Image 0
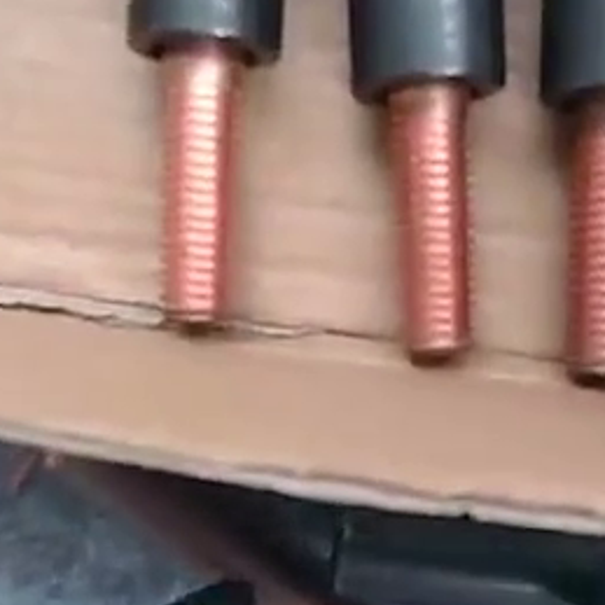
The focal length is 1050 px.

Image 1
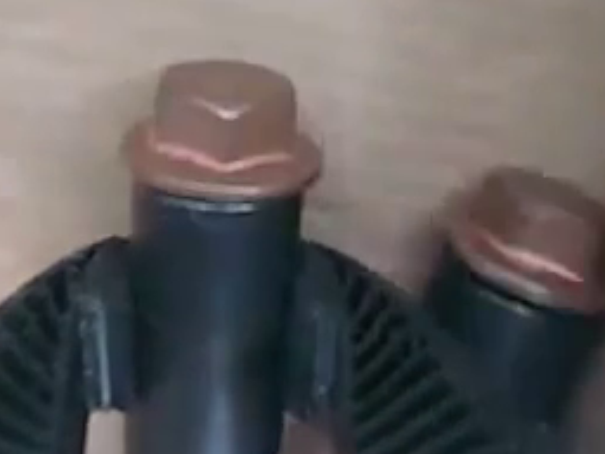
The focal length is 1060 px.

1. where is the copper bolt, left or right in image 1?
right
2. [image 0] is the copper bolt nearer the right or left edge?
right
